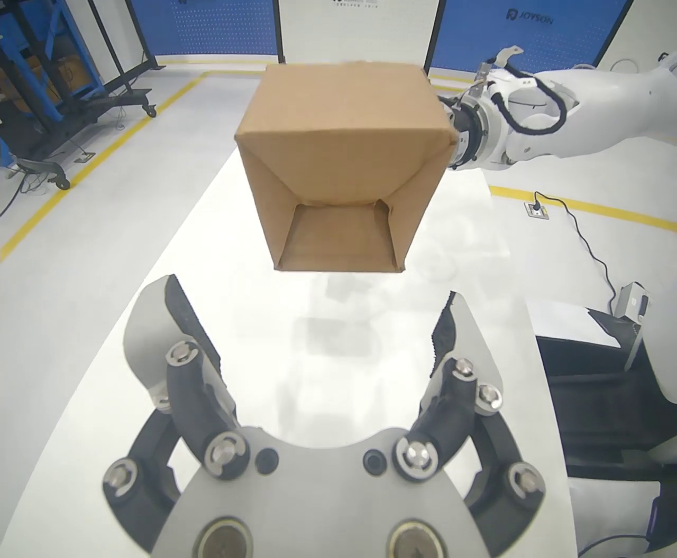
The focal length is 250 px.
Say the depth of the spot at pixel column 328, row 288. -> 391 mm
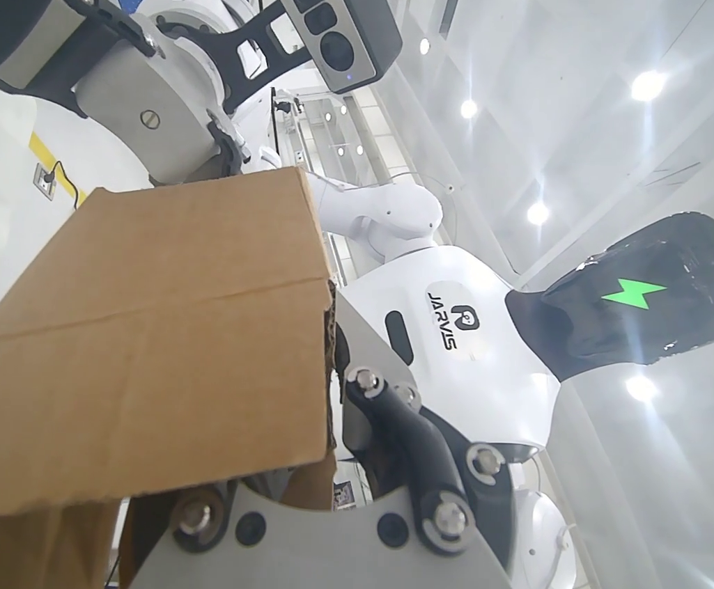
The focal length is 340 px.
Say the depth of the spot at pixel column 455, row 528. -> 56 mm
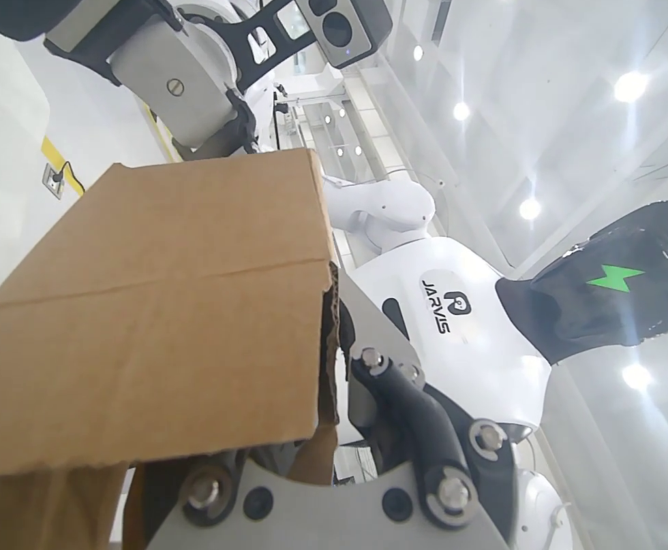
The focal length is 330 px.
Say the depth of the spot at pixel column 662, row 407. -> 3095 mm
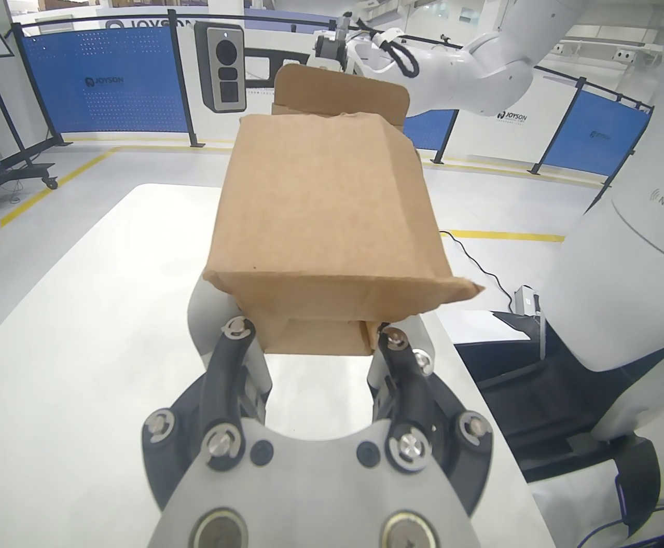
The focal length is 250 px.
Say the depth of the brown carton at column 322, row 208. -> 81 mm
